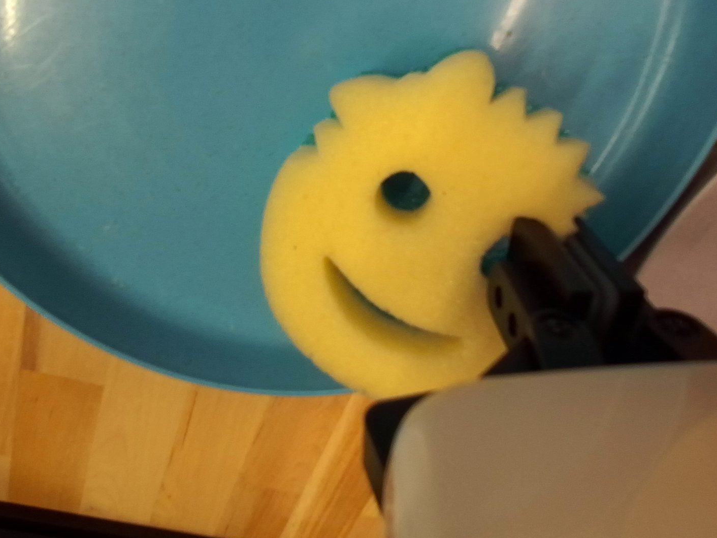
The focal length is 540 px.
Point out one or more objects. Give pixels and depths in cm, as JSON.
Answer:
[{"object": "sponge", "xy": [446, 147], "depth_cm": 14.7}, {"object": "blue plate", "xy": [121, 199], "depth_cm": 18.4}]

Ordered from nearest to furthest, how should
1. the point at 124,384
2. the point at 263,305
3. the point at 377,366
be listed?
1. the point at 377,366
2. the point at 263,305
3. the point at 124,384

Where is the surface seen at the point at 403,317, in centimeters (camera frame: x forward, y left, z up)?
(16.4, -1.3, -1.5)

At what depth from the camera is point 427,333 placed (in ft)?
0.570

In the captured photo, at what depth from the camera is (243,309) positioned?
0.210 metres

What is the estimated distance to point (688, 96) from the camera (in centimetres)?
17.3

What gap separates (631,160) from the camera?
0.614 ft

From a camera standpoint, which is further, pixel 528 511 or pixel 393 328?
pixel 393 328

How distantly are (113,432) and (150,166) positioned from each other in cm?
13.6

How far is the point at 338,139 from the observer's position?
0.150 meters

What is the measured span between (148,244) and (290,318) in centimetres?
6.6

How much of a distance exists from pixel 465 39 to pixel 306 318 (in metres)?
0.100

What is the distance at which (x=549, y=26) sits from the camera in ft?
0.554

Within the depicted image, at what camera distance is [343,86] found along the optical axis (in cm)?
14.8

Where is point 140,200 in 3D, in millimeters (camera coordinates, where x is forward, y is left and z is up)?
(185, 77, 24)

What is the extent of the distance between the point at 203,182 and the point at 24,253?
6.7 cm

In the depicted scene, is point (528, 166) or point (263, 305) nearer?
point (528, 166)

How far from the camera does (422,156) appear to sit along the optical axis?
149mm
